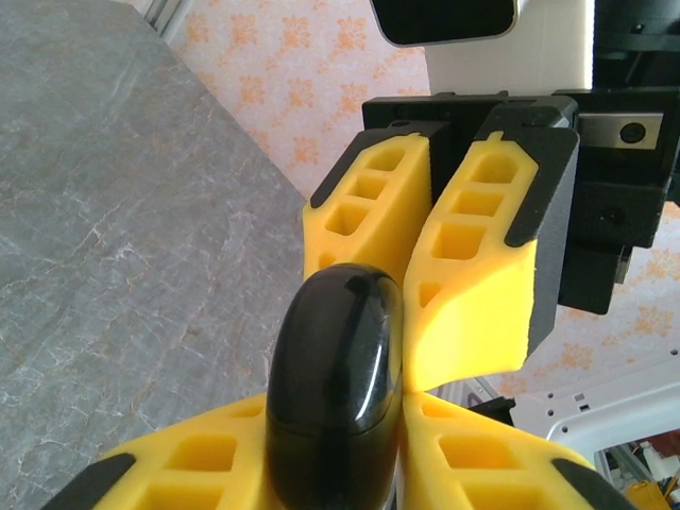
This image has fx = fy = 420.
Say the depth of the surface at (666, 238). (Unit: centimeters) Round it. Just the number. 60
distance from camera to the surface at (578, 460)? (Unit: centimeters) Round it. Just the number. 6
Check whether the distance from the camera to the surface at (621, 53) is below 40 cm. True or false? True.
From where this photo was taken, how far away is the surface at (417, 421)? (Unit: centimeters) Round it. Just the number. 7
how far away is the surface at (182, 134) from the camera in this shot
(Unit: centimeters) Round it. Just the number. 57
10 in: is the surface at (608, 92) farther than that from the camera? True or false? False.
